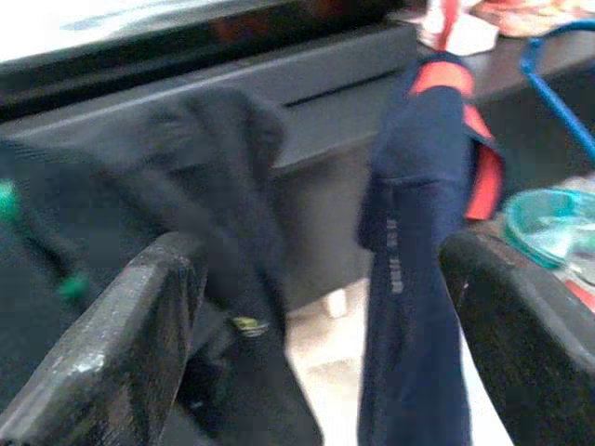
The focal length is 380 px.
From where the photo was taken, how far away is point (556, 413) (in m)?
0.06

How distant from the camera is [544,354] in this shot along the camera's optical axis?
2.42 inches

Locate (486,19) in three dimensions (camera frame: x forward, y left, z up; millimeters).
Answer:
(837, -423, 454)

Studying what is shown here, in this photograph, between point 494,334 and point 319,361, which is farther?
point 319,361

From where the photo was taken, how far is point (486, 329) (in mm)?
78

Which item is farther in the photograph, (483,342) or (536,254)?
(536,254)

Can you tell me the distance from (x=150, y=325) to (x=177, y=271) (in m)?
0.01

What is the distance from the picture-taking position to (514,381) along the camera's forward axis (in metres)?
0.07

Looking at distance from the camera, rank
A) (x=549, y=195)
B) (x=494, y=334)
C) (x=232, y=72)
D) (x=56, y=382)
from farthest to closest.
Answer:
1. (x=549, y=195)
2. (x=232, y=72)
3. (x=494, y=334)
4. (x=56, y=382)

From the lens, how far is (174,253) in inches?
3.12

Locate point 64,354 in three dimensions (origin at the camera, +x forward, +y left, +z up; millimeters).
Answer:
(54, 34, -19)

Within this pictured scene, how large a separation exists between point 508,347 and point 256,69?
0.60m

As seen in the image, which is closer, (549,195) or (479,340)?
(479,340)

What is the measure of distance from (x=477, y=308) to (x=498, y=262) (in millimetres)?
12

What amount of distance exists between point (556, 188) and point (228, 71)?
0.78m

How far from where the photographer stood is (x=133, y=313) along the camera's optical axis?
0.06 metres

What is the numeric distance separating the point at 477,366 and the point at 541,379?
0.02 meters

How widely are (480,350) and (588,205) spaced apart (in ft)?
3.21

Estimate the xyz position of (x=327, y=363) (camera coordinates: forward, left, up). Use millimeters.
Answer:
(864, -67, -329)

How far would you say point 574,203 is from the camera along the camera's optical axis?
2.798 feet

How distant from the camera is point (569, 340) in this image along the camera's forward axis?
5.8cm

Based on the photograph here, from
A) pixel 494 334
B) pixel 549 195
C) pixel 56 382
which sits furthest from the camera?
pixel 549 195

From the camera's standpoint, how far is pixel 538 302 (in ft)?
0.21
